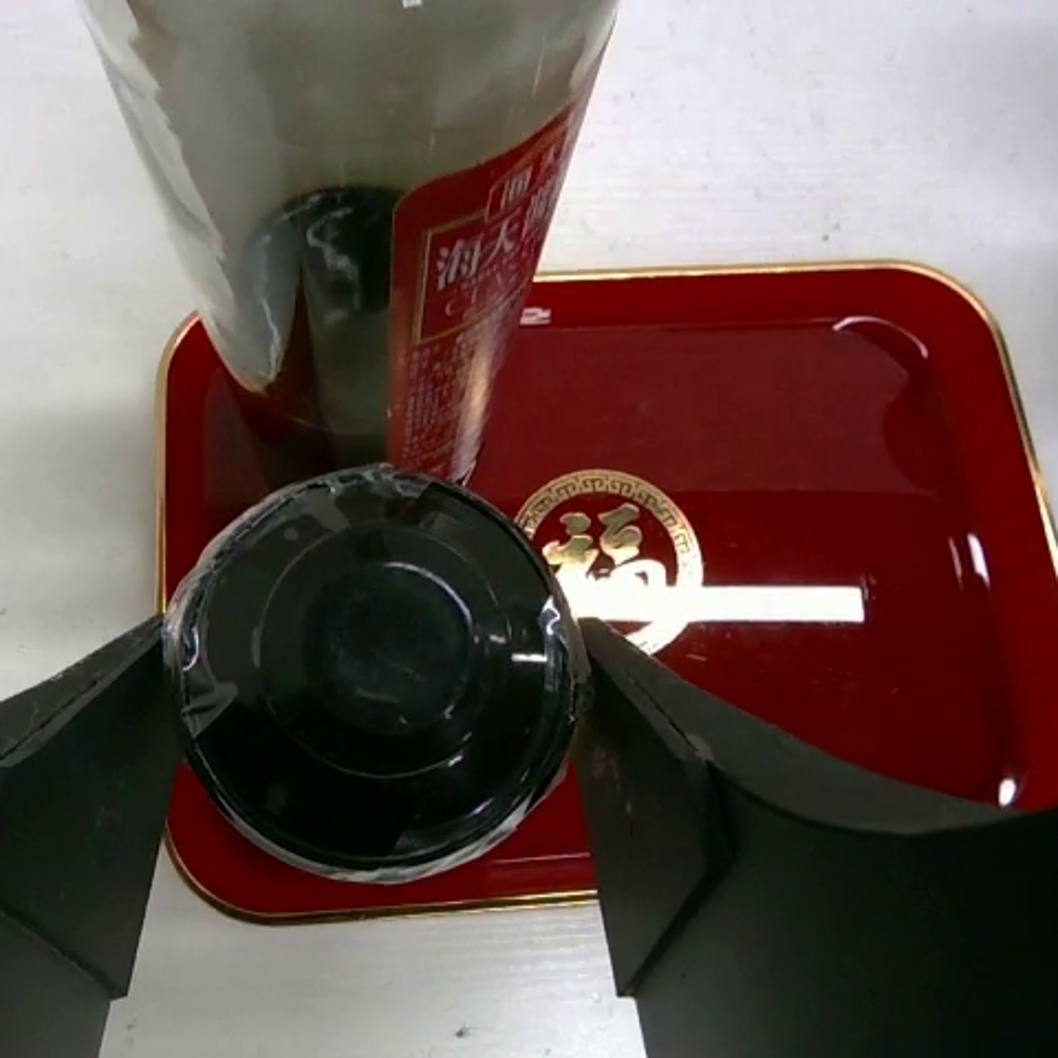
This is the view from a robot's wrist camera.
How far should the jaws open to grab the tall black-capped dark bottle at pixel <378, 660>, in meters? About 0.05 meters.
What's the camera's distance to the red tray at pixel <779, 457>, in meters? Close to 0.25 meters.
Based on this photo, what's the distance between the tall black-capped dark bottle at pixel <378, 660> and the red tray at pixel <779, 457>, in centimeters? Roughly 18 centimeters in a straight line.
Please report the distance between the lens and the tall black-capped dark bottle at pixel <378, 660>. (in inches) Around 4 inches.
